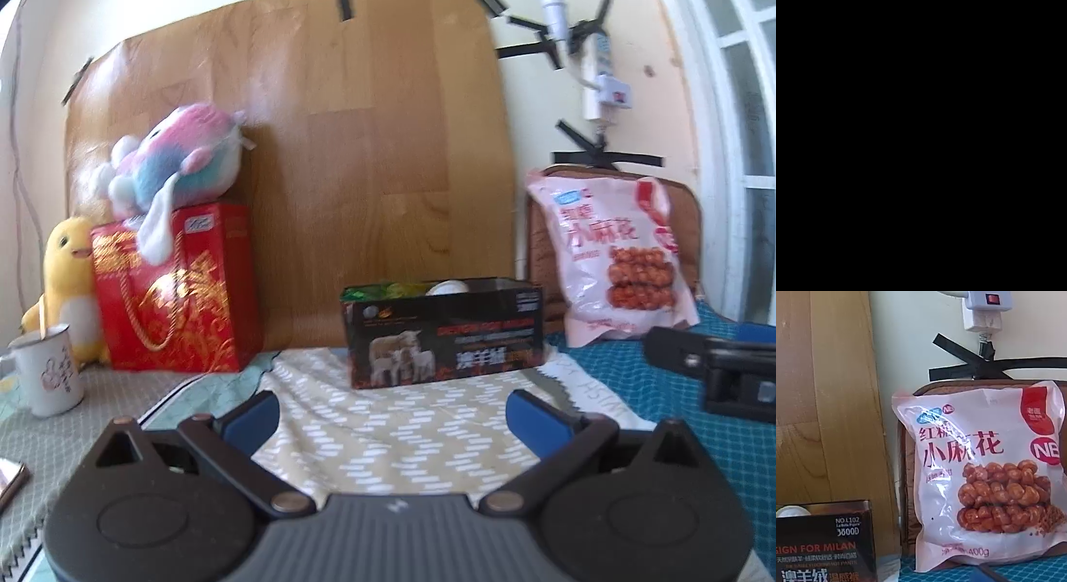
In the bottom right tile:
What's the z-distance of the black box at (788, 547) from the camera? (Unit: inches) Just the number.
12.2
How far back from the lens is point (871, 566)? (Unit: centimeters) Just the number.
32.9
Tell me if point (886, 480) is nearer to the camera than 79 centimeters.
yes
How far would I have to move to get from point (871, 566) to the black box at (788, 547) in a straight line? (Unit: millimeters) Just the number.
88
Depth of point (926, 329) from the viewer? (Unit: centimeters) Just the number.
49.2
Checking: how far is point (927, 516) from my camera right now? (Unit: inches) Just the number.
15.1
